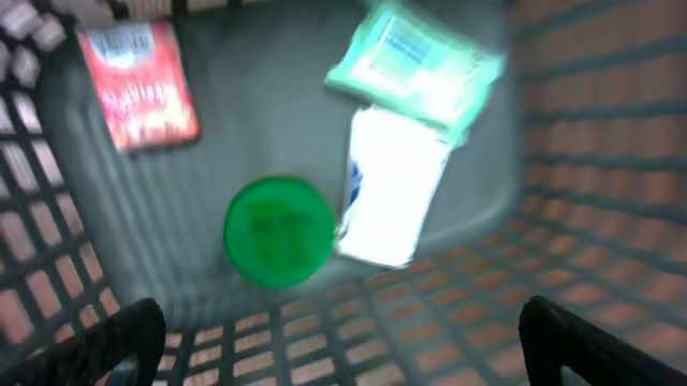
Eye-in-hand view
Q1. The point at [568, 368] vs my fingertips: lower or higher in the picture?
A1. In the picture, the point at [568, 368] appears lower than the fingertips.

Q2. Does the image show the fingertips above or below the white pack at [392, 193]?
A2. In the image, the fingertips are below the white pack at [392, 193].

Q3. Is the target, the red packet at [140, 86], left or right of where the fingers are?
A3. Pretty sure it's left.

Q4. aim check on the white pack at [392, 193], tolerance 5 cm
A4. no

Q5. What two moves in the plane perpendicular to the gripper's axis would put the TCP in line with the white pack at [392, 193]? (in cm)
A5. It's 4.1 cm right and 5.6 cm down.

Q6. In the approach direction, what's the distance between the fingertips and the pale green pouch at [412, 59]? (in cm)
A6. Something like 22.8 cm.

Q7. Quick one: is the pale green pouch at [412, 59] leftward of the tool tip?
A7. no

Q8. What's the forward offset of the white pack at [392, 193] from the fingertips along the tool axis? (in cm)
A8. 19.1 cm ahead.

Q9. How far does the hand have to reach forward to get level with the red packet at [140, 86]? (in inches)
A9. The red packet at [140, 86]: 6.5 in.

